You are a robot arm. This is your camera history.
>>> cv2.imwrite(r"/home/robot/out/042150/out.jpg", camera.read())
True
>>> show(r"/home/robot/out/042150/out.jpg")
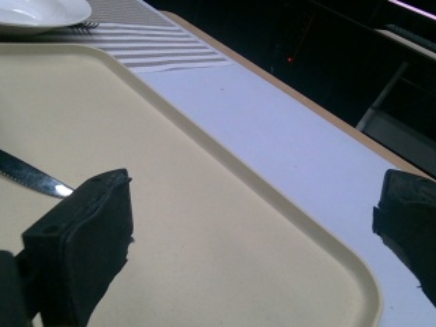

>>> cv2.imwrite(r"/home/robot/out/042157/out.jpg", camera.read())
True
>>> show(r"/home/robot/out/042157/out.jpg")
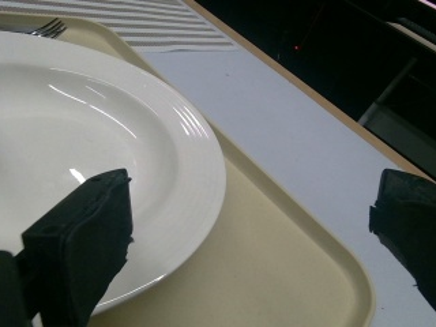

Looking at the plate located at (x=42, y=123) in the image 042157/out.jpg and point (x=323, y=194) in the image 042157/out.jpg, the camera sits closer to the plate located at (x=42, y=123) in the image 042157/out.jpg.
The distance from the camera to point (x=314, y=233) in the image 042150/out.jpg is 23cm.
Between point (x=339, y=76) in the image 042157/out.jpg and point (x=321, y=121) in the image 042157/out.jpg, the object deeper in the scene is point (x=339, y=76) in the image 042157/out.jpg.
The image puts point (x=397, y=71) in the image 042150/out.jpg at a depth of 146cm.
